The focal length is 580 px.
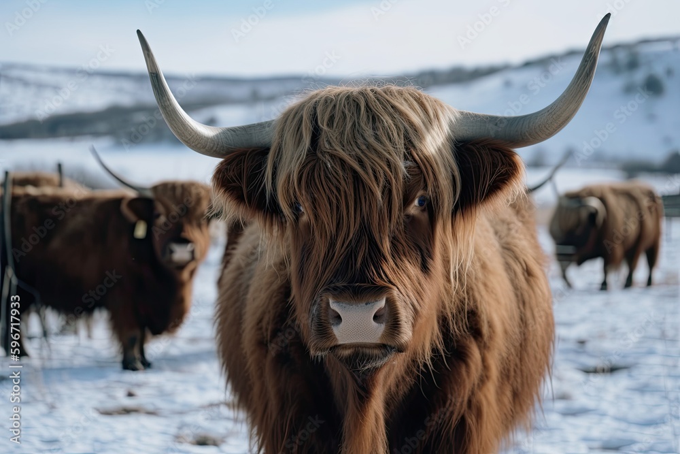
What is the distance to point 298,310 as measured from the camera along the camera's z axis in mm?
1998

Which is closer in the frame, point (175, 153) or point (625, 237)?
point (625, 237)

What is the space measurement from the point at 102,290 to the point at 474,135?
14.4 feet

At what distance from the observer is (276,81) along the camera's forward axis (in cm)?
4466

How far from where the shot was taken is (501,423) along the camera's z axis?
233cm

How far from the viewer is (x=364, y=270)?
68.2 inches

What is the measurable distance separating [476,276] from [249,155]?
96 cm

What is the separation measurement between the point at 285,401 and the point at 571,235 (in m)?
8.64

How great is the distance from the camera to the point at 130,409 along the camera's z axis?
3975 millimetres

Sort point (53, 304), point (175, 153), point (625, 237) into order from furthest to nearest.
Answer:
1. point (175, 153)
2. point (625, 237)
3. point (53, 304)

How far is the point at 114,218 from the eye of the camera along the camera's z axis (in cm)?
558

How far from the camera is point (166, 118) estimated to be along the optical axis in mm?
1989

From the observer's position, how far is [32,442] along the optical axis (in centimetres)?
329

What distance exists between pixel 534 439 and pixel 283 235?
2099mm

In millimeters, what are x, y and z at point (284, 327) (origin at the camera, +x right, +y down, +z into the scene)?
(-202, 367, 2117)

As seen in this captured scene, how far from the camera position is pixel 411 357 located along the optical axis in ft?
6.60

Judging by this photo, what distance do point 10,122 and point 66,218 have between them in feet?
71.4

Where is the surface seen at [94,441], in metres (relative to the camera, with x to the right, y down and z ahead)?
(-1.42, 1.24, 3.38)

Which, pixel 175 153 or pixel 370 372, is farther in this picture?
pixel 175 153

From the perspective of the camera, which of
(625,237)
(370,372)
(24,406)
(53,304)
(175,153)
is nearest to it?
(370,372)

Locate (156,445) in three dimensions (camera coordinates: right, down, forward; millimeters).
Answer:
(-1052, 1248, 3324)

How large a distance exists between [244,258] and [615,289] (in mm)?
7687

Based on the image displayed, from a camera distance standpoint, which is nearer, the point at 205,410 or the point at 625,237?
the point at 205,410
